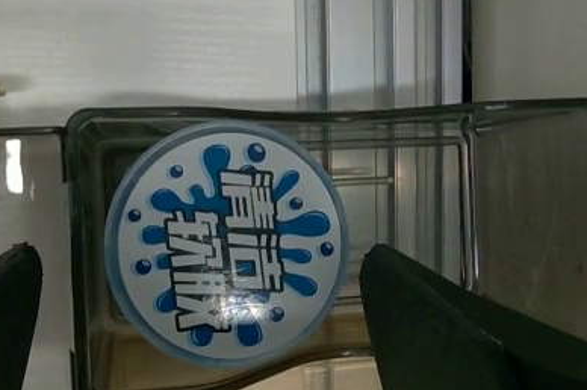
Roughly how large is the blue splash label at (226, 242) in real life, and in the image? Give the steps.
Physical size ~ 6.2 cm
Opposite edges: (226, 123), (226, 365)
Size in pixels = 365 - 123 = 242 px
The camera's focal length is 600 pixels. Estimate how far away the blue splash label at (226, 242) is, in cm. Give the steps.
Depth = focal length * physical size / size in pixels = 600 * 6.2 / 242 = 15.4 cm
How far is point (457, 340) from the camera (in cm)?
9.4
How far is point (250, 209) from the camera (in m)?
0.153
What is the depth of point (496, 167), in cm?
22.7
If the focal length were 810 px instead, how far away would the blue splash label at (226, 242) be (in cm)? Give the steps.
Depth = focal length * physical size / size in pixels = 810 * 6.2 / 242 = 20.8 cm
